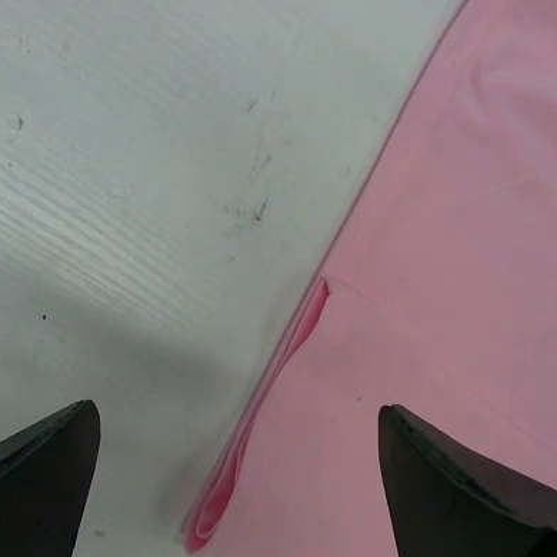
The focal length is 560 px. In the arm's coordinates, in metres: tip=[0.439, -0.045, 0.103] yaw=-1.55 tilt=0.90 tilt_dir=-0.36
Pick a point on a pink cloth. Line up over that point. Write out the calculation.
Pink cloth: pixel (516, 284)
Where the gripper would land: (159, 377)
Error right in the picture ≈ 0.191 m
Error up in the picture ≈ 0.042 m
Picture right, in the arm's axes = (cos(yaw), sin(yaw)) = (cos(-1.55), sin(-1.55)) = (0.021, -1.000)
Picture up, in the arm's axes = (-sin(yaw), cos(yaw)) = (1.000, 0.021)
Move = error right × picture right + error up × picture up = 0.191 × (0.021, -1.000) + 0.042 × (1.000, 0.021) = (0.046, -0.190) m
Target = tip + move = (0.439, -0.045) + (0.046, -0.190) = (0.485, -0.235) m
Distance to move = √(0.046² + (-0.190)²) = 0.195 m
Lined up to begin with (within 0.02 m)? 0.195 ≥ 0.02, so no
